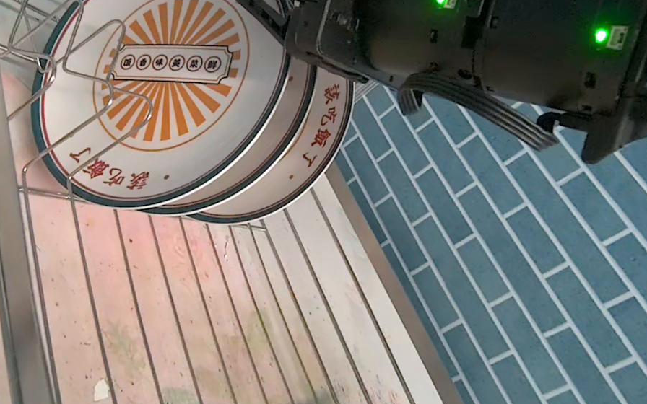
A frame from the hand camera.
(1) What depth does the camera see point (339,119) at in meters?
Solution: Around 0.35 metres.
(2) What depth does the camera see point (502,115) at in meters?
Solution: Around 0.20 metres.
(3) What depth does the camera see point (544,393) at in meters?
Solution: Around 0.72 metres.
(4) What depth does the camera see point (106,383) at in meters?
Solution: Around 0.27 metres.
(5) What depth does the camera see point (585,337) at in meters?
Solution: Around 0.71 metres.
